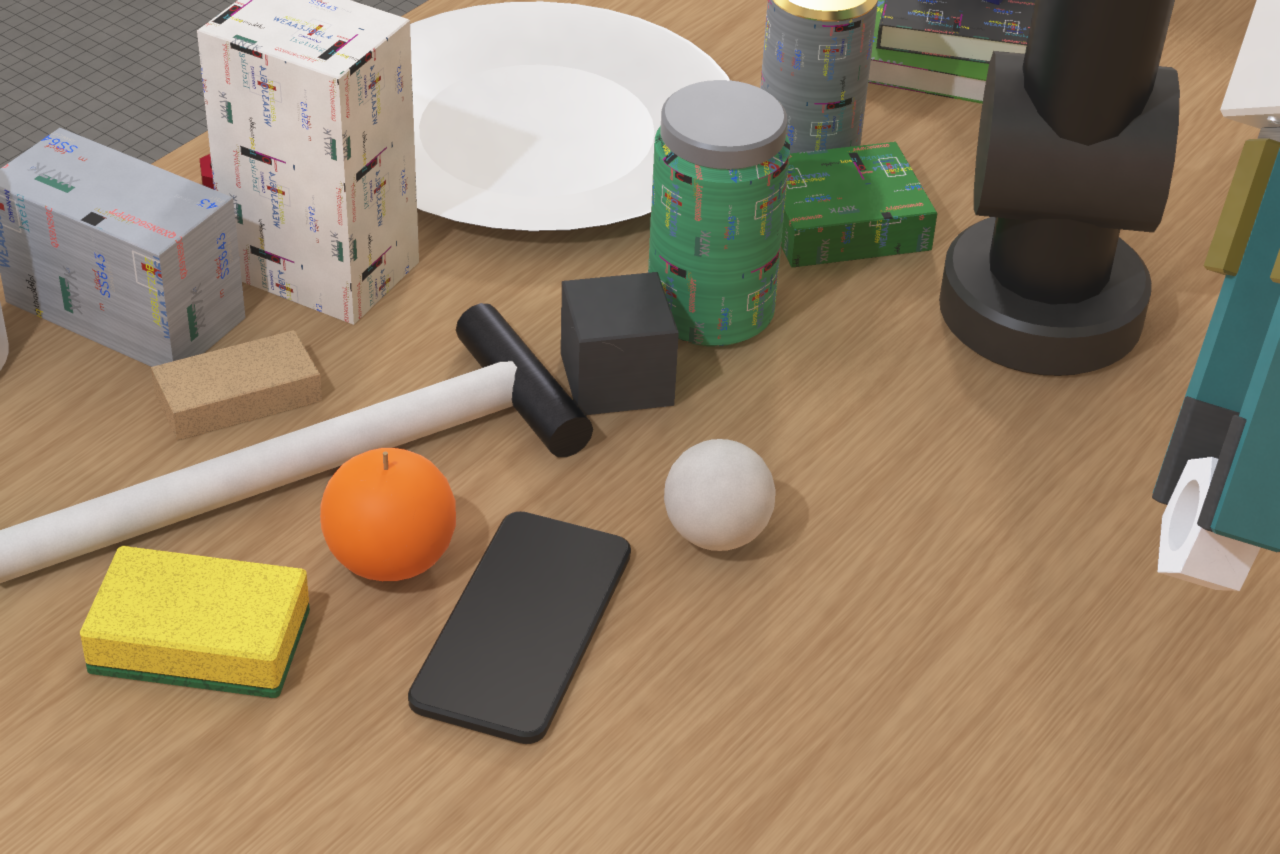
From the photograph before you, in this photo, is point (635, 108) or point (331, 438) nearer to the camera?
point (331, 438)

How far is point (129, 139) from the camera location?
303.5 centimetres

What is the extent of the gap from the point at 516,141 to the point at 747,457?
374 mm

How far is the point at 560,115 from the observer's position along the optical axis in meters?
1.45

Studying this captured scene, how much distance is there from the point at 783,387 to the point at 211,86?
0.35m

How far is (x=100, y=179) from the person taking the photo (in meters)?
1.24

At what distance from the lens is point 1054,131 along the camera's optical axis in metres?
1.19

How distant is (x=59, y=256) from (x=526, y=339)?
262 millimetres

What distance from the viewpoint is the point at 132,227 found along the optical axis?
3.954 feet

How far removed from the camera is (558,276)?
1326 mm

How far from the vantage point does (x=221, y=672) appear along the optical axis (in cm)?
106.4

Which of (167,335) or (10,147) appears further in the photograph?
(10,147)

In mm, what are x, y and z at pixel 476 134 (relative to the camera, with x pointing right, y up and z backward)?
(-104, 185, -1427)

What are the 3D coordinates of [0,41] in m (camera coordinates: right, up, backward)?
(-0.910, 0.549, -3.207)

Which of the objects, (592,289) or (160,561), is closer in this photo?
(160,561)

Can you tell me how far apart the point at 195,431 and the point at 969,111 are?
566 millimetres

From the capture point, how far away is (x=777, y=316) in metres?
1.30
